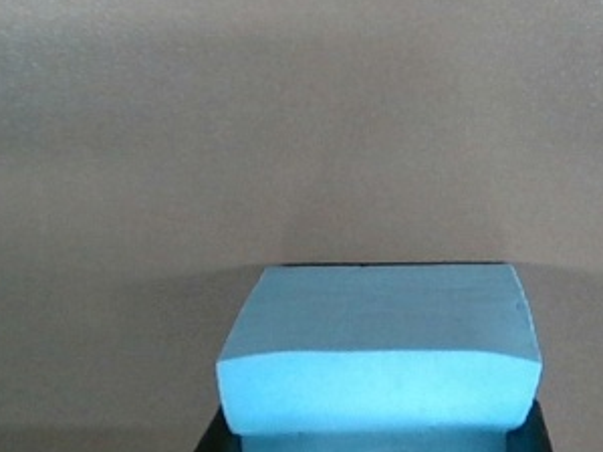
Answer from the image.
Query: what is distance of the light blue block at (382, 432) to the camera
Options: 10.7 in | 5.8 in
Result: 5.8 in
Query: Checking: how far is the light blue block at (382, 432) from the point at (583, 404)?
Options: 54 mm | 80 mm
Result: 80 mm
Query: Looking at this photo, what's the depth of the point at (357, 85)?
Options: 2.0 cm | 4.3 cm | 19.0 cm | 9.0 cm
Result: 19.0 cm
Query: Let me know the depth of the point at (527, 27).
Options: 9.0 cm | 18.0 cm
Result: 18.0 cm
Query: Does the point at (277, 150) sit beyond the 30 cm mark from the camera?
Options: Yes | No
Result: No
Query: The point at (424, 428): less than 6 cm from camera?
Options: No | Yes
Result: No
